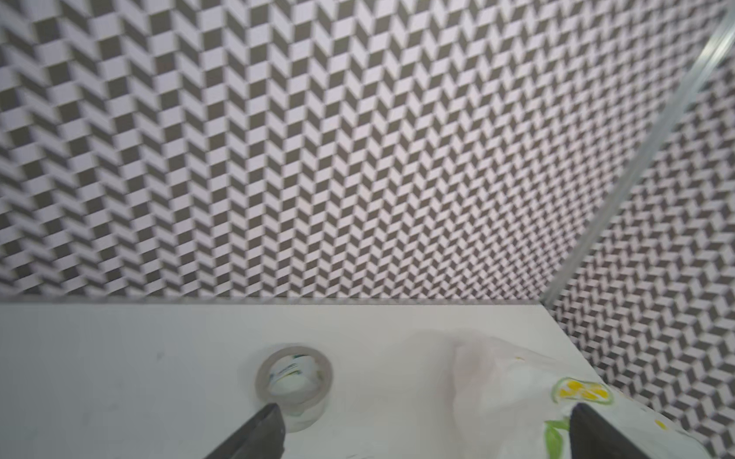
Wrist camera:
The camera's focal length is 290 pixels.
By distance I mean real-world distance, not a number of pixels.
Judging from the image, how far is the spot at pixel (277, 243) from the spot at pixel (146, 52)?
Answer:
roughly 29.1 centimeters
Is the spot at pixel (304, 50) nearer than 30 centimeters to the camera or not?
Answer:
no
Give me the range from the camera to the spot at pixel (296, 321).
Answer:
roughly 58.7 centimeters
